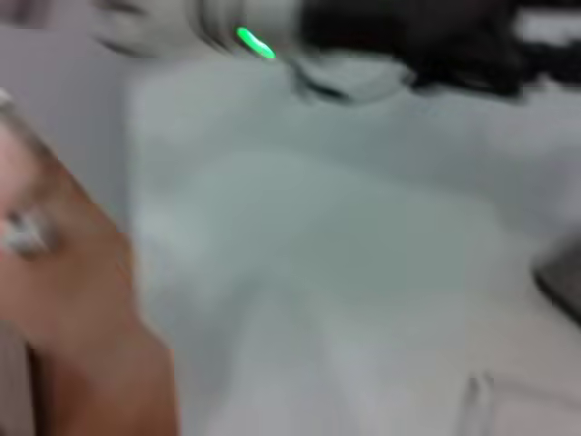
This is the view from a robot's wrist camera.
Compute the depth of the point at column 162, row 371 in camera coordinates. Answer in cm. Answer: 124.0 centimetres
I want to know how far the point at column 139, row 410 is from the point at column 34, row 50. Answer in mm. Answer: 828 millimetres
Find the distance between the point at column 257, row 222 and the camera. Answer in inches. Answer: 18.9 inches
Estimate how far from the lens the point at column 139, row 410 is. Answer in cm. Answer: 119.8 centimetres
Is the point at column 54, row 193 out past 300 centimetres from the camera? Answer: No
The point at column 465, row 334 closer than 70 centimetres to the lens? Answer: Yes
